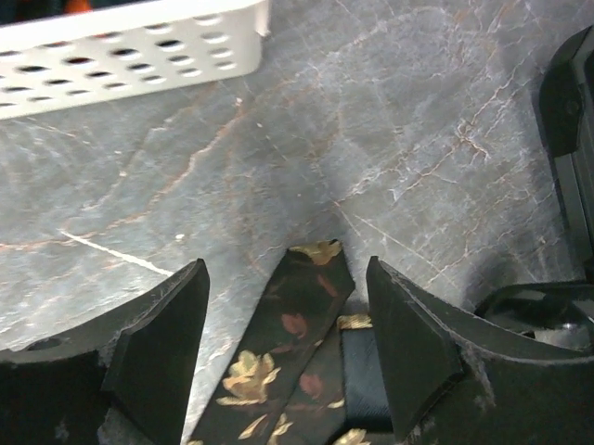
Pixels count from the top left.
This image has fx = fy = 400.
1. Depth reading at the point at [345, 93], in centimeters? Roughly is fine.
About 19 centimetres
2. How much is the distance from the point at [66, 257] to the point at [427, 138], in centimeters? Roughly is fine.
About 18 centimetres
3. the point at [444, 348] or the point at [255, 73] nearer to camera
The point at [444, 348]
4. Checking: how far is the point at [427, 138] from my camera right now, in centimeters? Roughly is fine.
About 19 centimetres
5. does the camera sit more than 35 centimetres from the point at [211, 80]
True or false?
False
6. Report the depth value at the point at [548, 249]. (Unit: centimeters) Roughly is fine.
About 20 centimetres
